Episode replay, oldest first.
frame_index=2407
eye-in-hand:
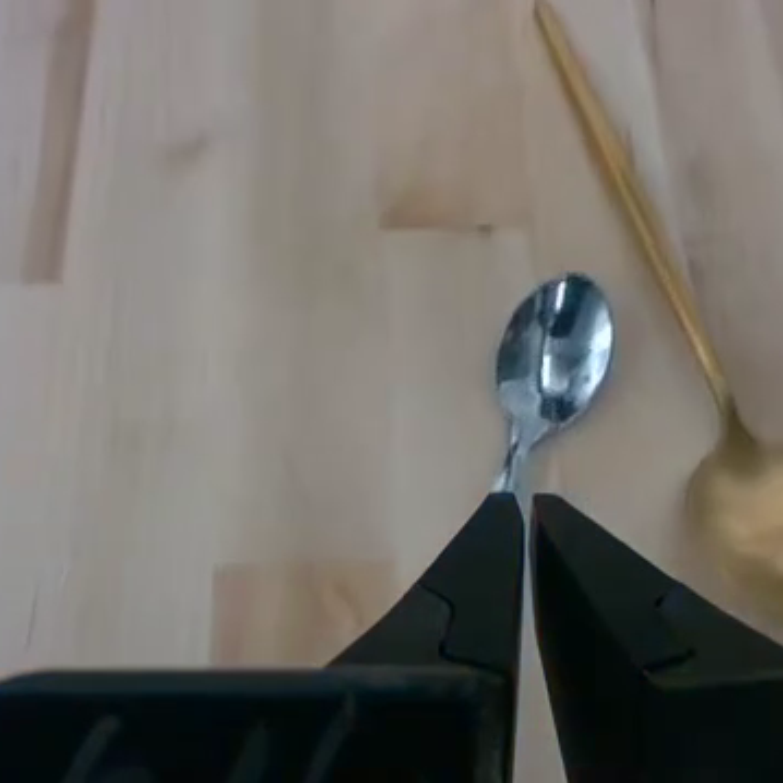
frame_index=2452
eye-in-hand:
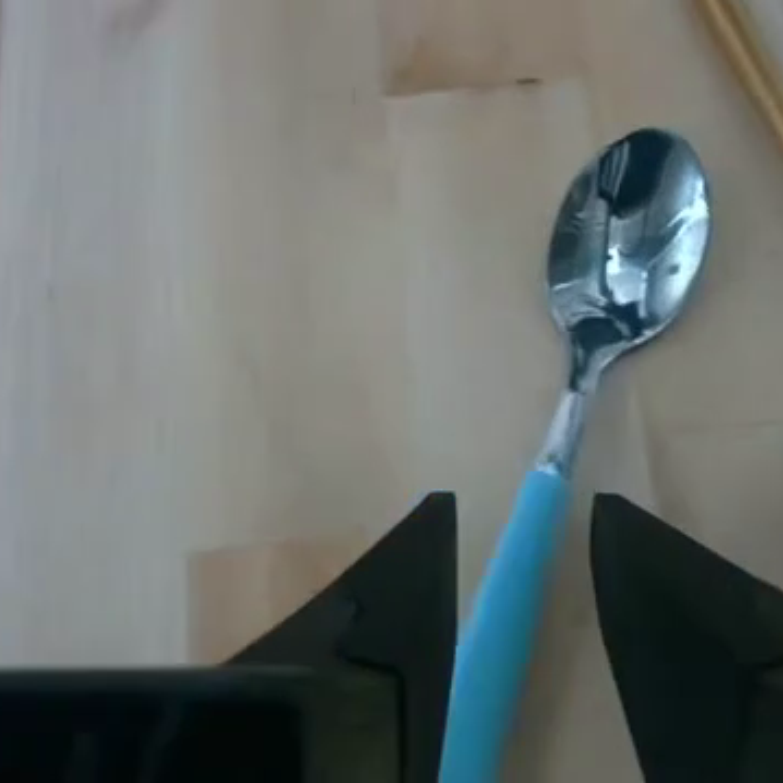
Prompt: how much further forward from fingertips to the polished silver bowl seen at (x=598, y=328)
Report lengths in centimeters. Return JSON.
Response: {"answer_cm": 3.3}

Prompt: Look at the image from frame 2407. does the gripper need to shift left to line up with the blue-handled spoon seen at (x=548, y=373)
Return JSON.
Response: {"answer": false}

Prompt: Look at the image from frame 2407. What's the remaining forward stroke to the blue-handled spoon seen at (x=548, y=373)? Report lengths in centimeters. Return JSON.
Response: {"answer_cm": 7.6}

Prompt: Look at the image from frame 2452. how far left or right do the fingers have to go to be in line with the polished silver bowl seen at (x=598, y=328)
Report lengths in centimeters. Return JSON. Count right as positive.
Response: {"right_cm": 1.5}

